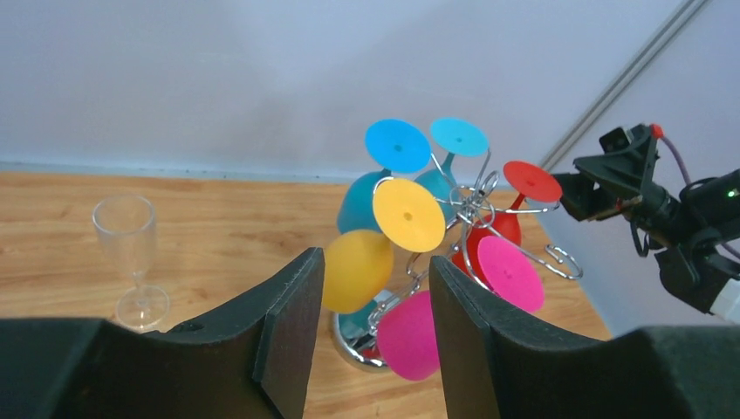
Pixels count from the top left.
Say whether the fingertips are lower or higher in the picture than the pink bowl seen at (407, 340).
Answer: higher
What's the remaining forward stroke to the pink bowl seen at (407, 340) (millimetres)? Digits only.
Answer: 66
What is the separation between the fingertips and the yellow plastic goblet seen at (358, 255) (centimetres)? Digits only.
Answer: 23.8
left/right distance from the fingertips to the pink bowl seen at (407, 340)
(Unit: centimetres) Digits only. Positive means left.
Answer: -3.0
